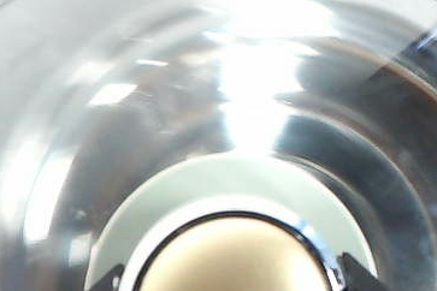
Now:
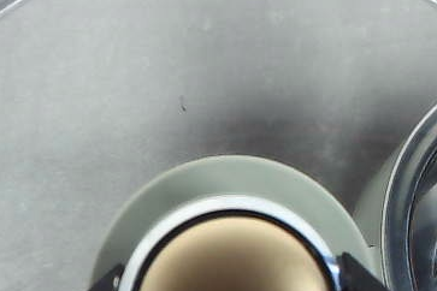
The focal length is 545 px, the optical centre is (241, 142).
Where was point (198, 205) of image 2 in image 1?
moved
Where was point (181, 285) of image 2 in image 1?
moved
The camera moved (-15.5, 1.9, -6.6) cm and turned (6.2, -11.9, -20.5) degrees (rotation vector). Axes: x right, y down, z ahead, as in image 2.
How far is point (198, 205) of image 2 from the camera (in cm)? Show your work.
Same point in image 1: it moved, so can't triangulate
Depth by eye ≈ 11.0 cm
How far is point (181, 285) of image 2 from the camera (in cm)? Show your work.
Same point in image 1: it moved, so can't triangulate
Depth by eye ≈ 10.5 cm
